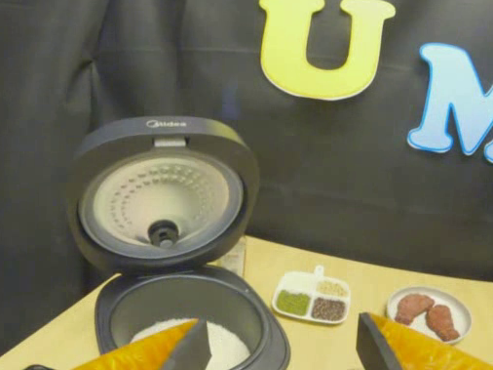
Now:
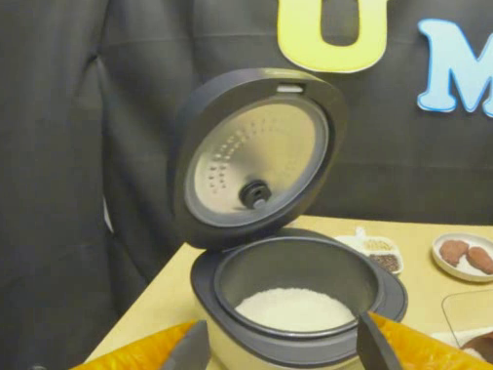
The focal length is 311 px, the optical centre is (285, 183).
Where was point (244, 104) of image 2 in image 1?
[122, 154]
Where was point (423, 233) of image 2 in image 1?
[389, 282]
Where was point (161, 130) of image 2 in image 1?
hidden
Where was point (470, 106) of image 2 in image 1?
[468, 148]
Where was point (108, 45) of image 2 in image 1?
[103, 52]
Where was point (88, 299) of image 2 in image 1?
[59, 289]
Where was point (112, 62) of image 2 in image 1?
[105, 69]
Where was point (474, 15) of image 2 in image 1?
[489, 41]
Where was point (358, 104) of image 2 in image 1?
[339, 136]
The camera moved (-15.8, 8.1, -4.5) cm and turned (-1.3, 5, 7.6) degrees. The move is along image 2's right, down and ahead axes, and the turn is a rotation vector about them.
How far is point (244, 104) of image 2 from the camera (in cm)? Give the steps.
In image 1: (122, 154)
Lens distortion: too large to triangulate
Depth ≈ 32.7 cm
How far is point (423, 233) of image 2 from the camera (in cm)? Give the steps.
In image 1: (389, 282)
Lens distortion: too large to triangulate
Depth ≈ 84.7 cm
